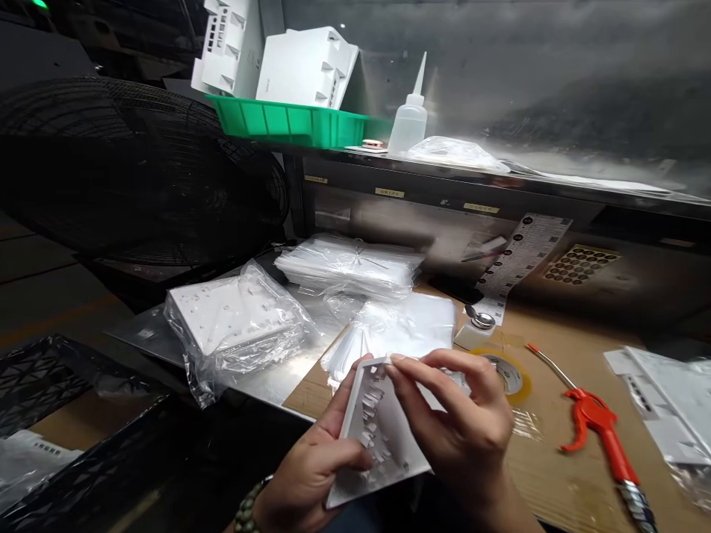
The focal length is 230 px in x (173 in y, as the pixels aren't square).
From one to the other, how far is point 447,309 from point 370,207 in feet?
1.946

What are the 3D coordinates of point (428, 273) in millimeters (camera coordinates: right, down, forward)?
(218, 27, 666)

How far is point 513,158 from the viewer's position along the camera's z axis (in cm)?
42.5

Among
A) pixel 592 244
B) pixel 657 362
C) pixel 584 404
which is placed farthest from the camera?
pixel 592 244

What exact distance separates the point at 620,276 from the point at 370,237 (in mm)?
644

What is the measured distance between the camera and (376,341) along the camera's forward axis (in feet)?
1.510

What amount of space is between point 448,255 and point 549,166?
0.332m

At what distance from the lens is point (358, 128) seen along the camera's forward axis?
48.5 cm

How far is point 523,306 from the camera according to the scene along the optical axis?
0.553 meters

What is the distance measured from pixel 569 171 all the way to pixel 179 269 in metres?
1.384

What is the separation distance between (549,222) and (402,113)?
0.413 m

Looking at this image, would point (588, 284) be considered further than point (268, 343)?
Yes

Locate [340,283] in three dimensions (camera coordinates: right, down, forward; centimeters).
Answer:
(-3.3, 5.7, 58.3)

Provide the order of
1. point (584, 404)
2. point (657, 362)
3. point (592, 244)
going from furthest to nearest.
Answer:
point (592, 244), point (657, 362), point (584, 404)

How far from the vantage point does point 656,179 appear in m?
0.339

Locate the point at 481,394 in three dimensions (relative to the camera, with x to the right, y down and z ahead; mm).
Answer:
(89, 121, 153)

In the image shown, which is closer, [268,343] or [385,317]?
[268,343]

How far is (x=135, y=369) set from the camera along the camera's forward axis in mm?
551

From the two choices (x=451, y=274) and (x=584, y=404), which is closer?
(x=584, y=404)

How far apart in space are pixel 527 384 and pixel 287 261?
576 mm

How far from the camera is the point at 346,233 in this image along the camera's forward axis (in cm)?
71.8

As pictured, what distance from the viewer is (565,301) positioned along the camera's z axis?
0.533 metres

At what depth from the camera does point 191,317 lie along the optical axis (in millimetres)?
452
